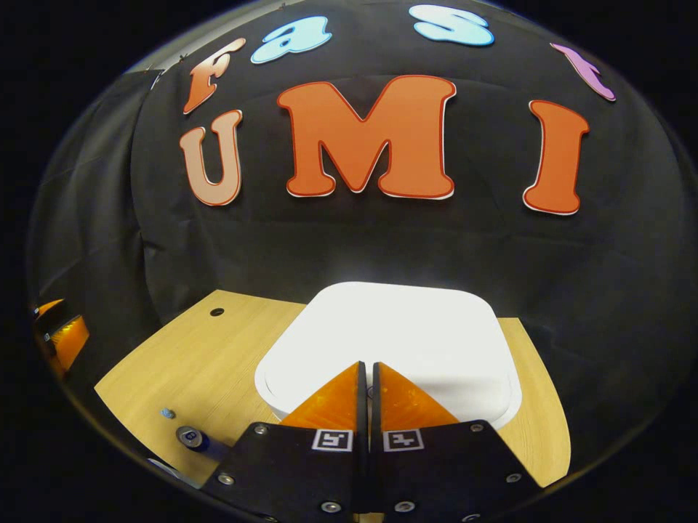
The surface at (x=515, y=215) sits 37.7 centimetres from the camera.
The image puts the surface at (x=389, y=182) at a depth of 42.9 centimetres.
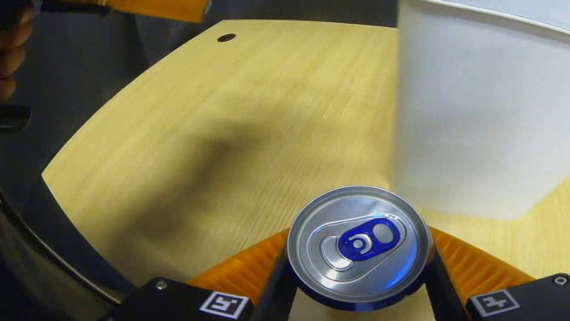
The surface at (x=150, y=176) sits 32.1 centimetres from the camera.
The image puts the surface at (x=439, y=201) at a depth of 22.0 centimetres.
